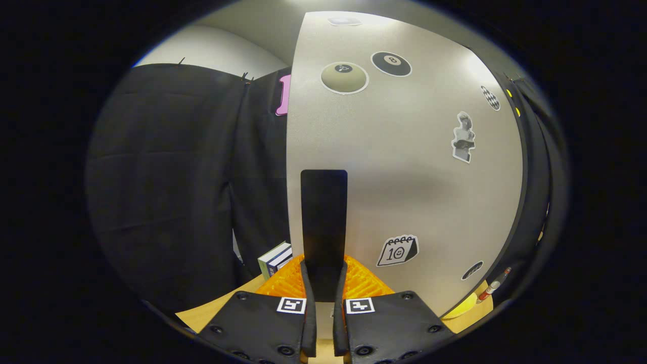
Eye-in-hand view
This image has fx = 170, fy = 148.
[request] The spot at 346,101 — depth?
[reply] 13.1 centimeters
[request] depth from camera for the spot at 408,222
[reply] 14.1 centimeters
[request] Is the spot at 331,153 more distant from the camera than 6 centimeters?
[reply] yes
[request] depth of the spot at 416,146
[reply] 13.0 centimeters
